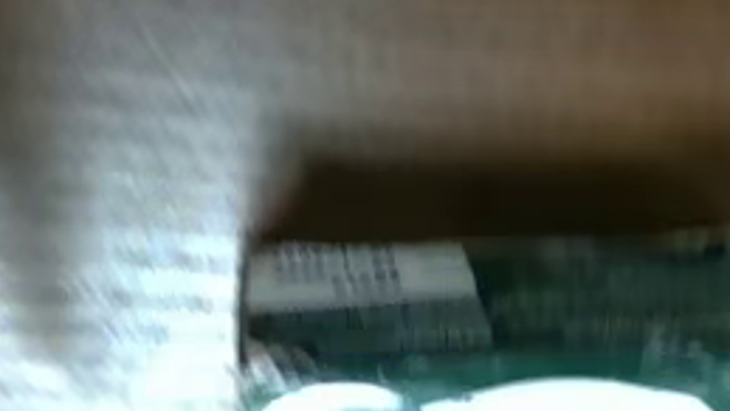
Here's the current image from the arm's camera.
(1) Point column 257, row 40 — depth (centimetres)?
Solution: 9.7 cm
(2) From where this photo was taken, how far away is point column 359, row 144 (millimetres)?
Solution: 104 mm
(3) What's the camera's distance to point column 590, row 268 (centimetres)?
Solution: 10.5 cm
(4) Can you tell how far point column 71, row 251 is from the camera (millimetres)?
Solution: 106 mm
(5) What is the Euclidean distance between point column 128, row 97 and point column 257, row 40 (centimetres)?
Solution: 1.5 cm
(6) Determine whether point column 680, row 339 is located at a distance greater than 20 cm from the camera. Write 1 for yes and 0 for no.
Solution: 0
